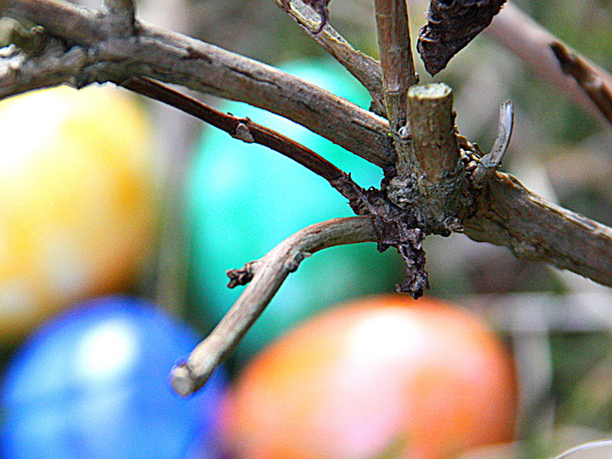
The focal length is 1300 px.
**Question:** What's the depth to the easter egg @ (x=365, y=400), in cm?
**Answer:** 22.3 centimetres

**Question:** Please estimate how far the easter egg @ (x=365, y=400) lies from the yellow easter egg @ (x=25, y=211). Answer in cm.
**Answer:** 7.3 centimetres

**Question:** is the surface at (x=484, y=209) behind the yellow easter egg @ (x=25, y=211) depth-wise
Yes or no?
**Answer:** no

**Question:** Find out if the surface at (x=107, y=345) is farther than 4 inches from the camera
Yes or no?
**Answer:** yes

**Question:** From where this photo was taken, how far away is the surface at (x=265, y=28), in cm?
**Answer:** 29.9 centimetres

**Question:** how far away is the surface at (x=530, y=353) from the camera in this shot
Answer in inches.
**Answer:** 9.8 inches

